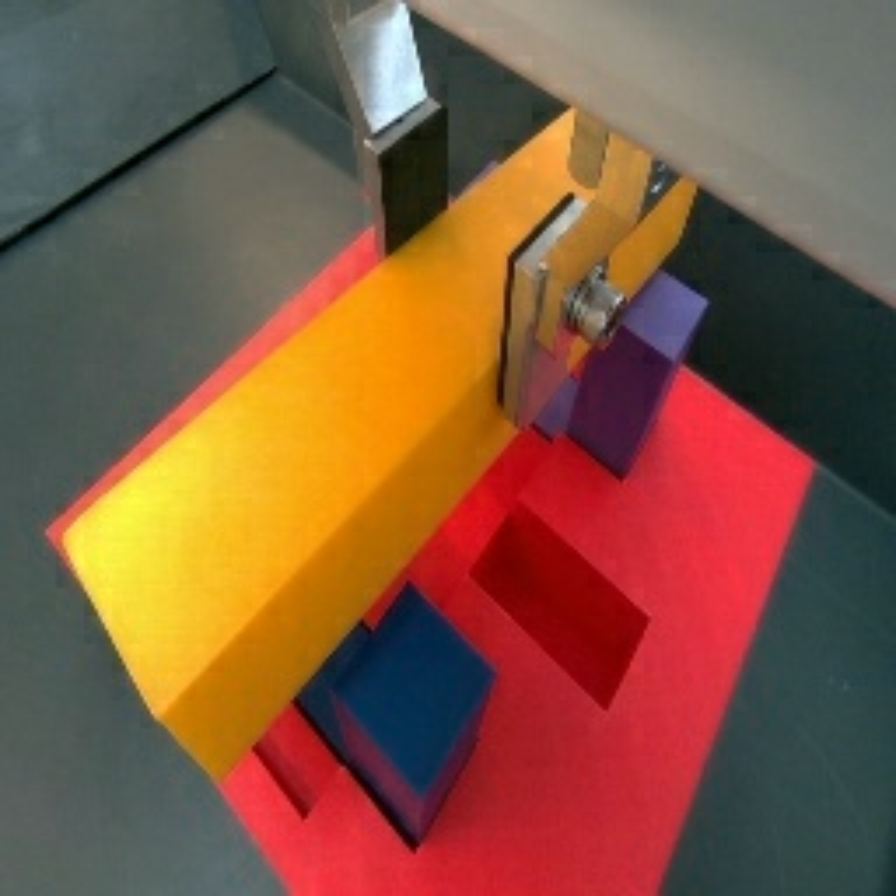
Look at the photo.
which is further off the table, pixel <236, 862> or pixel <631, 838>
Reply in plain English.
It's pixel <631, 838>.

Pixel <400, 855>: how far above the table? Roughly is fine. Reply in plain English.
Its height is 6 centimetres.

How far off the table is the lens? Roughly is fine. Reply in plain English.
It's 25 centimetres up.

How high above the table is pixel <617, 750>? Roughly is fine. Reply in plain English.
Its height is 6 centimetres.

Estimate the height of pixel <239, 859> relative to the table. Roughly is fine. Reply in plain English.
It's 0 centimetres up.

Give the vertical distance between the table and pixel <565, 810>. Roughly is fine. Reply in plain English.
Its height is 6 centimetres.

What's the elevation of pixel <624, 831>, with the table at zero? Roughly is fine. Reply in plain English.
It's 6 centimetres up.

